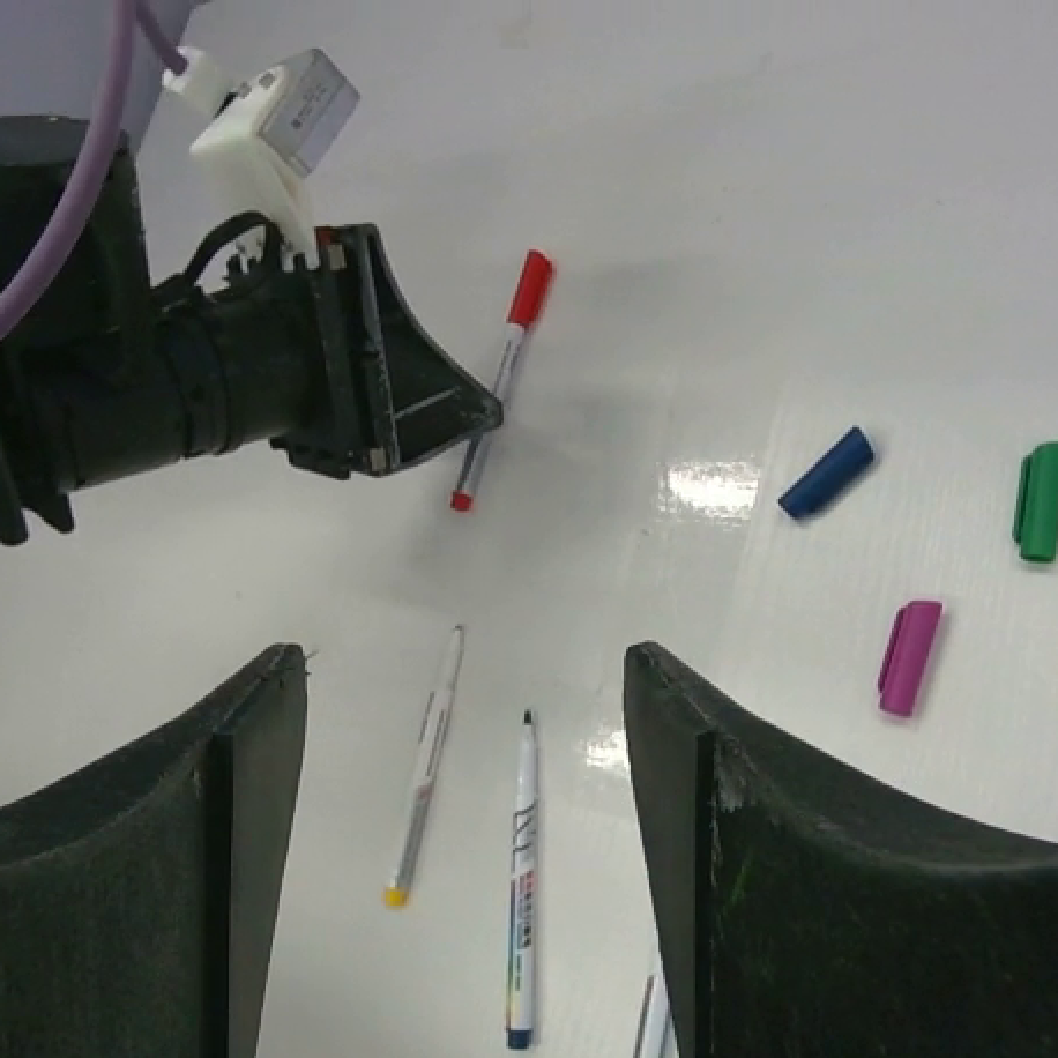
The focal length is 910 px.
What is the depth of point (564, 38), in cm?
52.2
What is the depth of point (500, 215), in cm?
50.6
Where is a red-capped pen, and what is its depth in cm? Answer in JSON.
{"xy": [534, 278], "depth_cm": 46.6}
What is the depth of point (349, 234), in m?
0.343
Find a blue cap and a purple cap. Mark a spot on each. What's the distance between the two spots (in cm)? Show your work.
Blue cap: pixel (848, 460), depth ≈ 35.0 cm
Purple cap: pixel (913, 629), depth ≈ 31.9 cm
Offset across the image ≈ 6.4 cm
Depth offset = 35.0 - 31.9 = 3.1 cm
Straight-line distance = sqrt(offset across the image^2 + depth offset^2) = sqrt(6.4^2 + 3.1^2) = 7.1 cm
